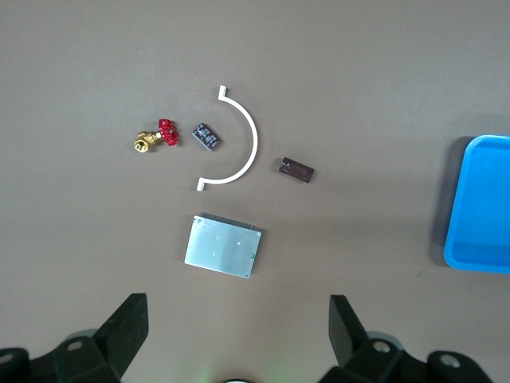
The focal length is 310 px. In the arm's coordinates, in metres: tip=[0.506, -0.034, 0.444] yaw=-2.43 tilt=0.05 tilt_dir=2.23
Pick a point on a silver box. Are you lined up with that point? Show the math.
Silver box: pixel (224, 243)
Going straight down, the gripper lands at: (253, 194)
Error right in the image ≈ -0.057 m
Error up in the image ≈ -0.089 m
Image right, in the arm's axes = (cos(yaw), sin(yaw)) = (cos(-2.43), sin(-2.43)) = (-0.757, -0.653)
Image up, in the arm's axes = (-sin(yaw), cos(yaw)) = (0.653, -0.757)
Move = error right × image right + error up × image up = -0.057 × (-0.757, -0.653) + (-0.089) × (0.653, -0.757) = (-0.015, 0.105) m
Target = tip + move = (0.506, -0.034) + (-0.015, 0.105) = (0.491, 0.071) m
Length of the move = √((-0.015)² + 0.105²) = 0.106 m
Lined up (within 0.02 m)? 0.106 ≥ 0.02, so no
